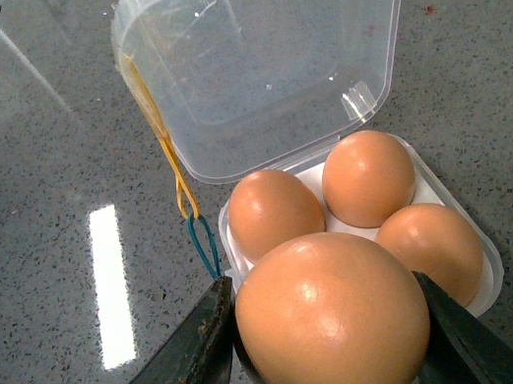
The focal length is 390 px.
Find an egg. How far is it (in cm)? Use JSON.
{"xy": [332, 322], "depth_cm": 7.5}
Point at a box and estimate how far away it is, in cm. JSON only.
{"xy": [492, 276], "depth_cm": 14.3}
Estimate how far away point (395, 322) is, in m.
0.076
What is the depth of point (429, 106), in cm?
25.0
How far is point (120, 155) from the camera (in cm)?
27.9
